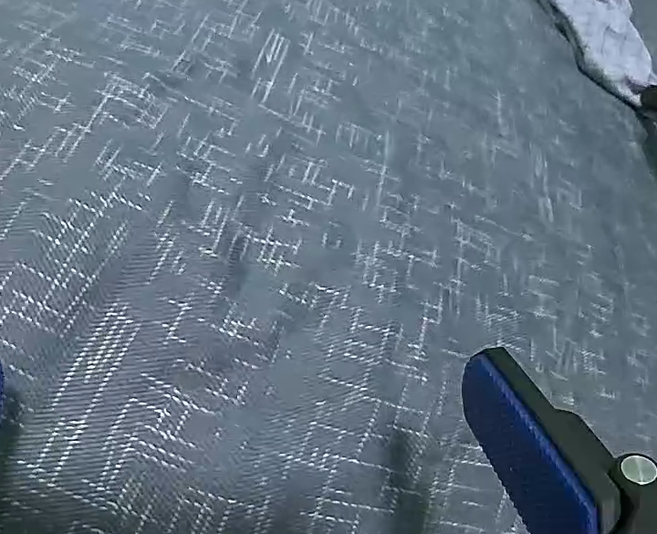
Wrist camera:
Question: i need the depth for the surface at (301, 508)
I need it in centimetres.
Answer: I'd estimate 13.6 centimetres.

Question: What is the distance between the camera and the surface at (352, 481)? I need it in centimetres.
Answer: It's roughly 14.5 centimetres from the lens.

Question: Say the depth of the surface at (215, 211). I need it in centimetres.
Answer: 16.9 centimetres.

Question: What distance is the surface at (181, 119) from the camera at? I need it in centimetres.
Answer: It's about 18.1 centimetres away.

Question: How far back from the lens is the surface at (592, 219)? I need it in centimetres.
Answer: The surface at (592, 219) sits about 25.5 centimetres away.

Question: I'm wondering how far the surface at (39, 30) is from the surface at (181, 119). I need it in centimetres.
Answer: Roughly 6.8 centimetres in a straight line.

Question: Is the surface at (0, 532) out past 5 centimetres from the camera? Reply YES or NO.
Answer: YES

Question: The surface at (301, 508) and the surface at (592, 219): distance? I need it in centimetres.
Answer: Close to 19.9 centimetres.

